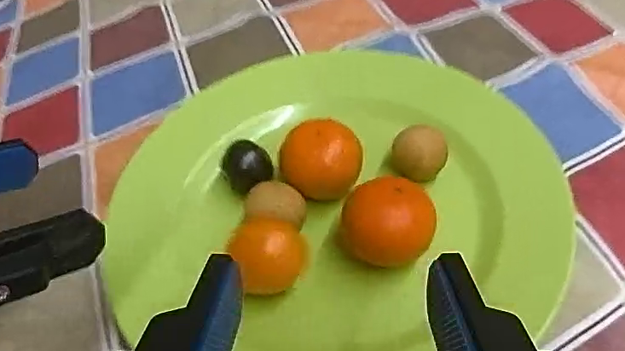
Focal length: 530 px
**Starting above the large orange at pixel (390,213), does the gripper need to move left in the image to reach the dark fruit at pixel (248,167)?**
yes

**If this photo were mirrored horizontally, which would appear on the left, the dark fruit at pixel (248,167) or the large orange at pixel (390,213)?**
the large orange

